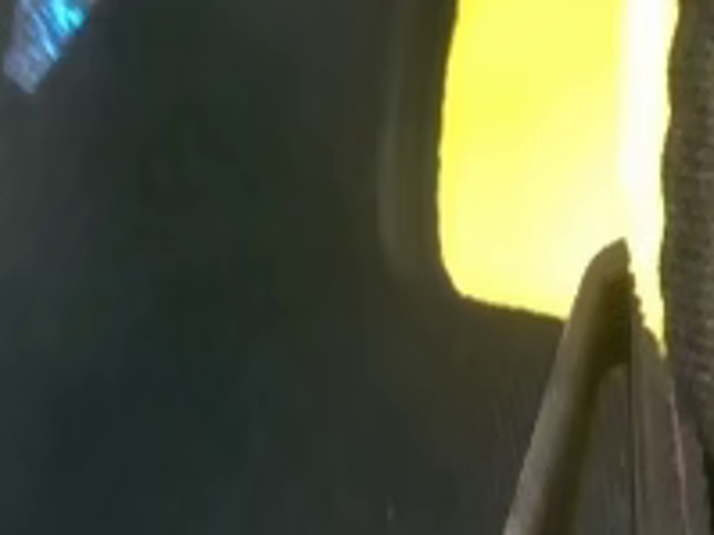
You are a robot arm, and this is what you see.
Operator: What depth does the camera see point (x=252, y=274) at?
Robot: 216 millimeters
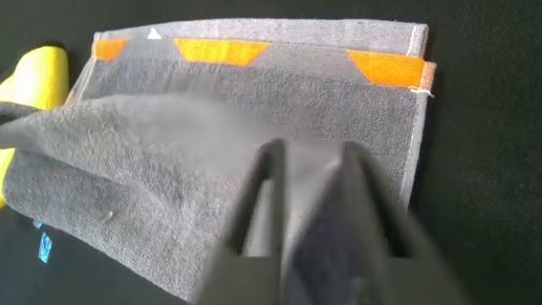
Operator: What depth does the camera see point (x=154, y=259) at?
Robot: 255 millimeters
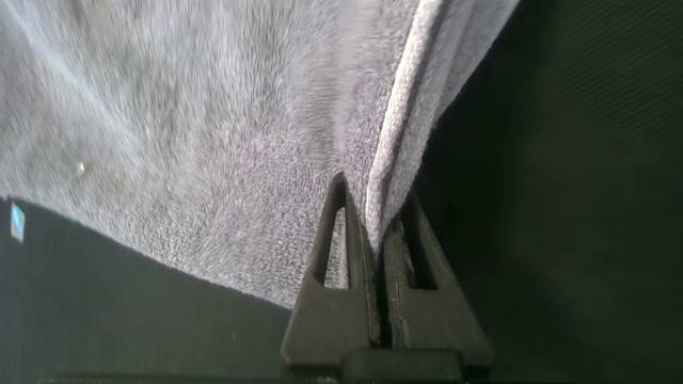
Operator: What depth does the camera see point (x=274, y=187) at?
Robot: 152 millimeters
